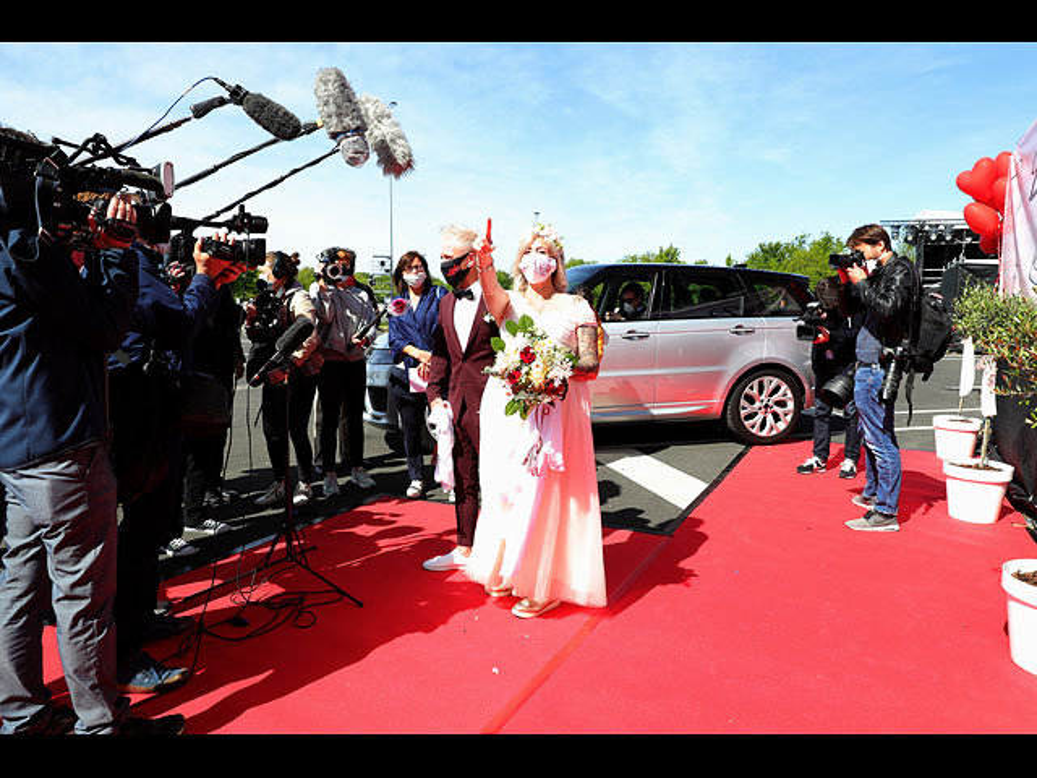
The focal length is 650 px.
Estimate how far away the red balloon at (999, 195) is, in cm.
616.6
